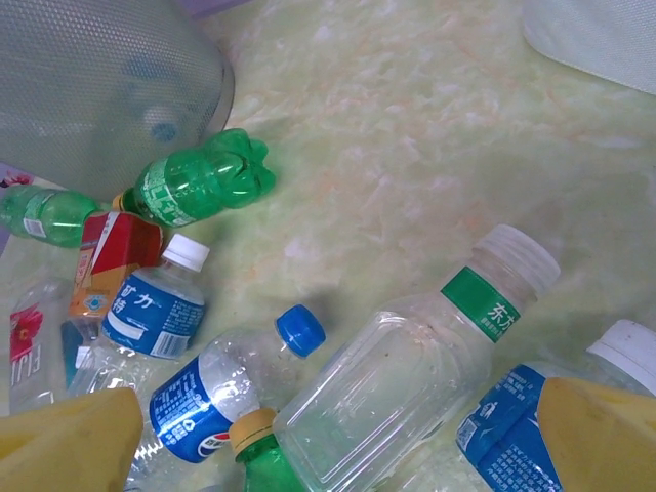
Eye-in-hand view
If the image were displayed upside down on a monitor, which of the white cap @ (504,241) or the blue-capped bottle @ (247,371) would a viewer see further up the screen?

the blue-capped bottle

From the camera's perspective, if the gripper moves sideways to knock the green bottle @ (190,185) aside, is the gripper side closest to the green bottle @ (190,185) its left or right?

left

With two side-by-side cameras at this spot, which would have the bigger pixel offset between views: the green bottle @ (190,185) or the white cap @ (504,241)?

the white cap

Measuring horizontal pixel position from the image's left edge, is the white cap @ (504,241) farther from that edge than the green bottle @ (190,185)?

yes

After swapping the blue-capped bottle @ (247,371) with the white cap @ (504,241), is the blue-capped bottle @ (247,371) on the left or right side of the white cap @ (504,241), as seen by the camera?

right

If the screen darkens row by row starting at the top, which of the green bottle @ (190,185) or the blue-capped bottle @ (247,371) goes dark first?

the green bottle

